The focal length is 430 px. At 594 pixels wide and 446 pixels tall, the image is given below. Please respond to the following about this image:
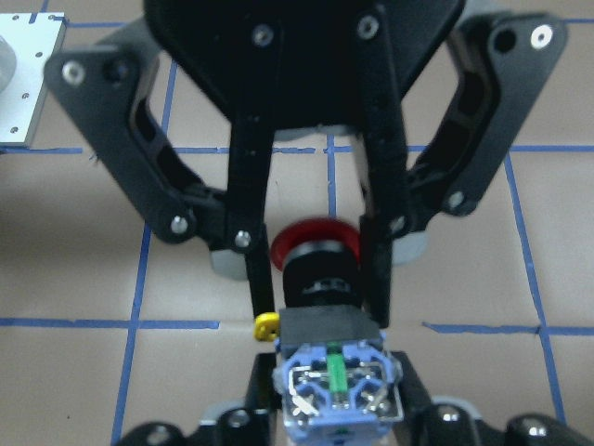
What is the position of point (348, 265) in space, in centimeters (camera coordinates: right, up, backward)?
(1.8, -1.5, -15.7)

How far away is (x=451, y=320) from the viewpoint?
0.51 metres

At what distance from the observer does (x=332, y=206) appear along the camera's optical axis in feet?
1.86

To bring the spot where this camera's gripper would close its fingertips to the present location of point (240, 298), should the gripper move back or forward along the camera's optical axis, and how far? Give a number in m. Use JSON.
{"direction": "forward", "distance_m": 0.362}

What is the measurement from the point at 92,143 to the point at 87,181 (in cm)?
52.1

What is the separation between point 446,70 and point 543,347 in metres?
0.41

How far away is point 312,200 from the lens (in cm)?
57.2

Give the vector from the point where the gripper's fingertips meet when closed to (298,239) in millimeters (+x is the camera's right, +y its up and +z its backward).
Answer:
(-12, 51, -5)

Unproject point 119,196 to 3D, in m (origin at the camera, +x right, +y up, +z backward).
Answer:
(-0.242, 0.036, -0.582)

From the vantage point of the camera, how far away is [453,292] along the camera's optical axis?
51.8cm

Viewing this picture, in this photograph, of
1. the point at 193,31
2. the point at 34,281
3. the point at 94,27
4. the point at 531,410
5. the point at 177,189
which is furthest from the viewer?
the point at 94,27

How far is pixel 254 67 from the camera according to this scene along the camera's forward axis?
0.393 feet

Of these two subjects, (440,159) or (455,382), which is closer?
(440,159)

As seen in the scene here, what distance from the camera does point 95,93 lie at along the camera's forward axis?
11.9 cm

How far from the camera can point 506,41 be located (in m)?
0.12

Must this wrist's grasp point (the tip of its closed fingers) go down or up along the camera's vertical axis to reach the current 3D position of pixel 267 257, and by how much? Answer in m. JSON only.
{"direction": "up", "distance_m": 0.045}

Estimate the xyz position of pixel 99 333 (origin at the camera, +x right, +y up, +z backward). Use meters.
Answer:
(-0.236, -0.130, -0.511)

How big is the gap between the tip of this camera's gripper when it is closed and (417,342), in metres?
0.37

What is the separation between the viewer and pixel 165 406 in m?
0.48

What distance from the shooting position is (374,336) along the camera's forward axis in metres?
0.13

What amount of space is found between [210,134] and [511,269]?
0.44 metres

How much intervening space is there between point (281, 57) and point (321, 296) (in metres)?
0.08

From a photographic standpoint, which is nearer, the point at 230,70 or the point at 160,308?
the point at 230,70

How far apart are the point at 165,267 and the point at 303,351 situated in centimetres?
44.4

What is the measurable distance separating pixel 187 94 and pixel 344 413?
2.002 ft

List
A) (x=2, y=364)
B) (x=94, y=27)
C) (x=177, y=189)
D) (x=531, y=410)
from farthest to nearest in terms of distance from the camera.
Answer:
(x=94, y=27) → (x=2, y=364) → (x=531, y=410) → (x=177, y=189)
